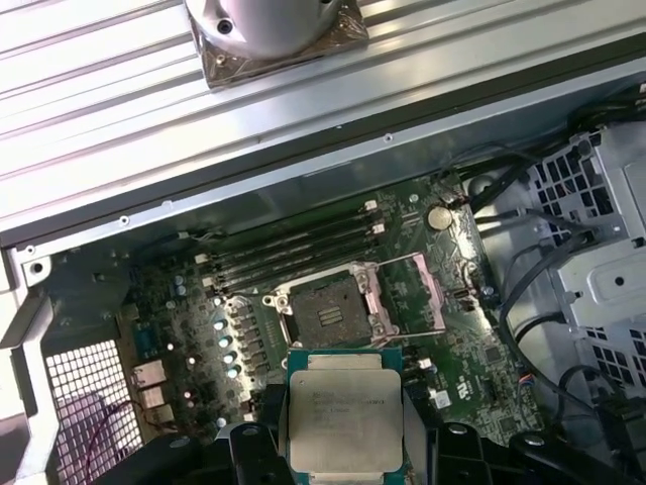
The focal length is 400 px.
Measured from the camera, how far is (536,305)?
350mm

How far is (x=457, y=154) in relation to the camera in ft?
1.017

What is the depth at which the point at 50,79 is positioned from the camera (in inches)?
14.77

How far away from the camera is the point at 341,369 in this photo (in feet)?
0.506

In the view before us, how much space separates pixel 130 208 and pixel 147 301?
16.7cm

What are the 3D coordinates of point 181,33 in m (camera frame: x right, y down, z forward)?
(-0.134, -0.204, 0.381)

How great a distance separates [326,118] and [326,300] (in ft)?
0.549

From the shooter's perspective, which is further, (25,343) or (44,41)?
(44,41)

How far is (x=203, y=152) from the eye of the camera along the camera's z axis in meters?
0.372

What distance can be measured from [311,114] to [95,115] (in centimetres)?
20.4

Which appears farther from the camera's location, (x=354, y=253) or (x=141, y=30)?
(x=141, y=30)

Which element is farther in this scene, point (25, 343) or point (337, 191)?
point (337, 191)

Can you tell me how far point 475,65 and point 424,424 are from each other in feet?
1.159

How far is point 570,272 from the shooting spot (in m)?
0.259

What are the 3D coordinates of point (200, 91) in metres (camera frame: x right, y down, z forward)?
(-0.114, -0.148, 0.378)

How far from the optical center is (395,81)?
1.221 ft

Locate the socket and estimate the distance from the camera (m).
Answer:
(328, 309), 0.338 m

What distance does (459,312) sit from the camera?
13.31 inches
